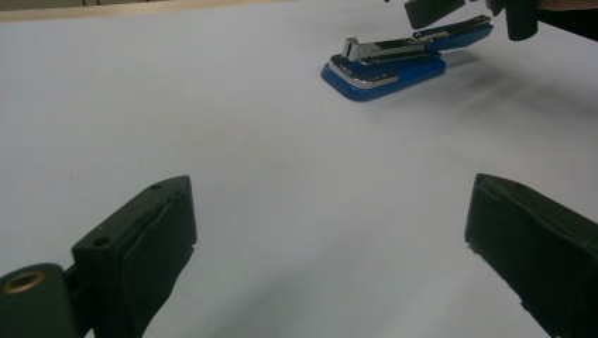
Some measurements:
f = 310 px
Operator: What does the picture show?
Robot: A blue stapler lies open on a white tabletop, with dark gripper fingers at both sides and another dark gripper-like part at the top right.
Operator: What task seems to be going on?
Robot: A robot seems to be handling an open stapler on a table.
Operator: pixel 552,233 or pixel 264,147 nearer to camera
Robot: pixel 552,233
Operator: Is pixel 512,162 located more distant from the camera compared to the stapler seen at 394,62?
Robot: No.
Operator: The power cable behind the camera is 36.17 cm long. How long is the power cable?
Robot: The power cable is 36.17 cm long.
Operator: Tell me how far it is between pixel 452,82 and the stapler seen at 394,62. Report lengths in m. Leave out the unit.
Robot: 0.074
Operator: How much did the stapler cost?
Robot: Can't tell from the photo.
